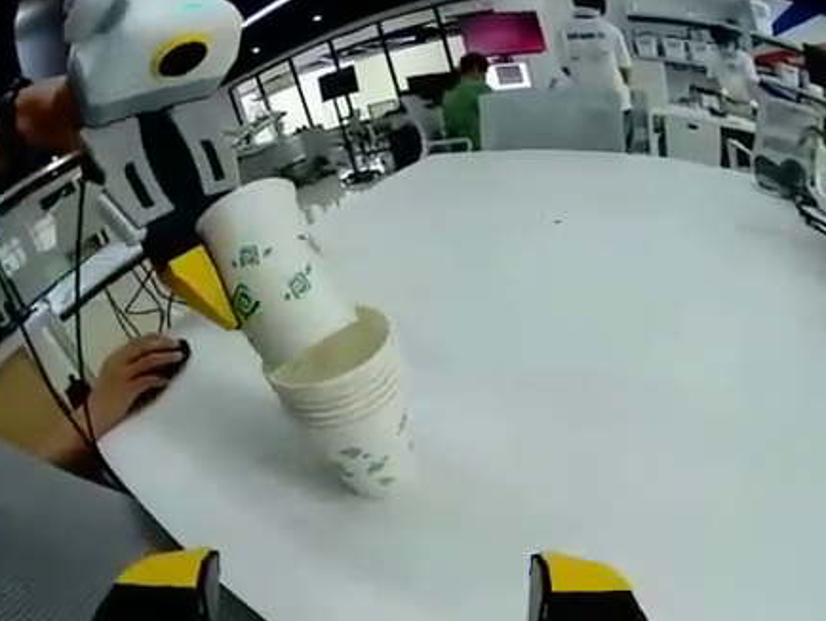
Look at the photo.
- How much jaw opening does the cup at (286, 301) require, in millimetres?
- approx. 49mm
